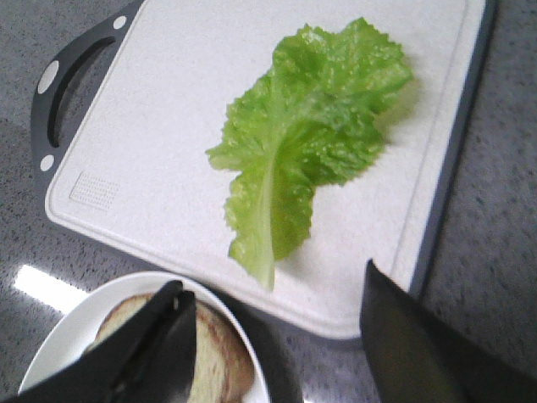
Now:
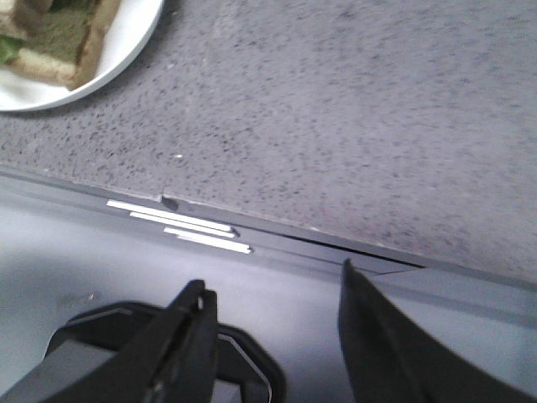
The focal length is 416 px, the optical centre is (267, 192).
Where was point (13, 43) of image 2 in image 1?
out of view
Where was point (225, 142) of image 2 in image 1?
out of view
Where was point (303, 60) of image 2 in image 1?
out of view
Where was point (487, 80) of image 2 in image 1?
out of view
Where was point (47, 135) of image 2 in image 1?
out of view
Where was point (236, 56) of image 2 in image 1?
out of view
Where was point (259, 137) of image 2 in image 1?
out of view
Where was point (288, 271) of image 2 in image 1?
out of view
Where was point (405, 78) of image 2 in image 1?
out of view
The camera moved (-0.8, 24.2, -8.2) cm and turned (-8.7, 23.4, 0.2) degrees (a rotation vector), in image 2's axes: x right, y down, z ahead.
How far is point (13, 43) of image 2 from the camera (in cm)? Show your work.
Same point in image 1: out of view, so can't triangulate
Estimated depth: about 25.2 cm
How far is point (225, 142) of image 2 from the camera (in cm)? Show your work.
Same point in image 1: out of view, so can't triangulate
Estimated depth: about 26.2 cm
